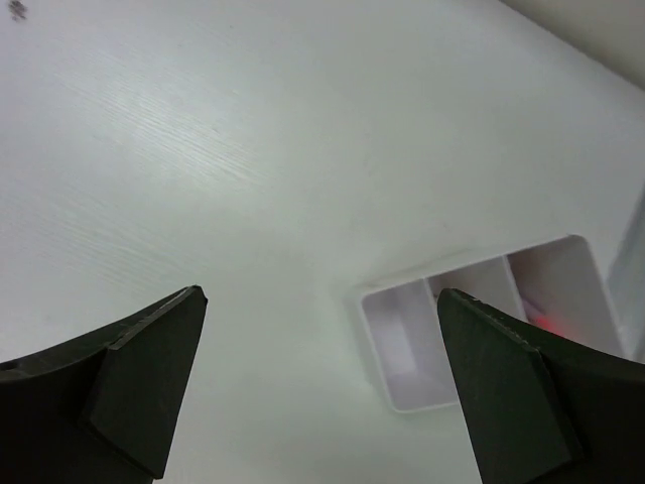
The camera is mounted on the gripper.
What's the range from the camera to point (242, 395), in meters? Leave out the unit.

0.346

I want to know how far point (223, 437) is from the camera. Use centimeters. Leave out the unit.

34.2

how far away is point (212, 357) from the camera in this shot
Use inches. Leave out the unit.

13.6

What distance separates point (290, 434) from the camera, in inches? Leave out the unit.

13.7

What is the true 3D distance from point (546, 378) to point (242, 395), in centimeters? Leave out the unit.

31.1

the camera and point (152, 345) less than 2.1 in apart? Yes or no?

no

